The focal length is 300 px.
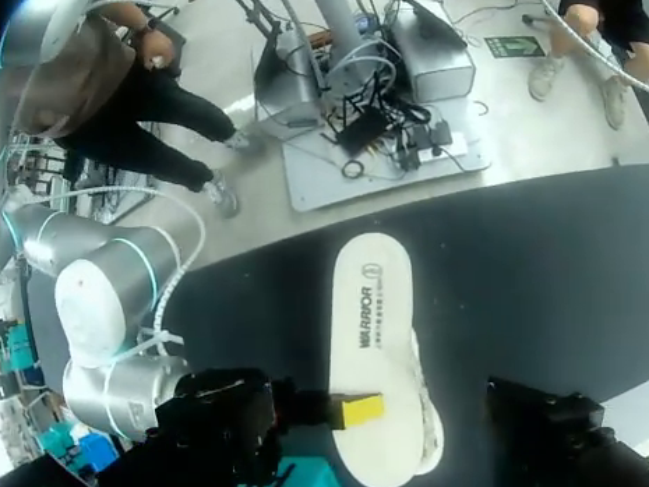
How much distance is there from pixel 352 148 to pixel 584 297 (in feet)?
3.277

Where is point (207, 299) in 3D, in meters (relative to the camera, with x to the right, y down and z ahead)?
(-0.230, 0.102, 0.536)

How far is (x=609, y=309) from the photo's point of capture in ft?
0.912

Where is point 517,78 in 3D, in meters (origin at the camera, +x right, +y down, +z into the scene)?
(0.861, -0.817, 1.020)

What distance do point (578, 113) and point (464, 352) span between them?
4.346ft

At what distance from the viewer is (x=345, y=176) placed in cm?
117.1

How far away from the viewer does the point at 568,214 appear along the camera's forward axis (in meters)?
0.325

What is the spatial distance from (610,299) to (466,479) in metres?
0.368

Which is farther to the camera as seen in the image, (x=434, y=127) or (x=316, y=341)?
(x=434, y=127)

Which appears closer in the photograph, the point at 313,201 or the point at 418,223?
the point at 418,223

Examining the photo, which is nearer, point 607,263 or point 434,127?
point 607,263

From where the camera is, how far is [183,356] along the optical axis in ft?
1.795

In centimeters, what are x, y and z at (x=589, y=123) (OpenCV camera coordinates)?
(115.8, -60.1, 85.1)

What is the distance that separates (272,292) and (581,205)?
516 millimetres

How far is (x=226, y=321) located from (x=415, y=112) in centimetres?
99.1

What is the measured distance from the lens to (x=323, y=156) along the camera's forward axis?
1.226m

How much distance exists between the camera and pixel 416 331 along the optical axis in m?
0.388

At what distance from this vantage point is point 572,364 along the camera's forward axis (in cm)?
28.9

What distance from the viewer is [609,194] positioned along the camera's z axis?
297 mm

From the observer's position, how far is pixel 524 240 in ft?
1.145

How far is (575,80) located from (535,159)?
24.21 inches
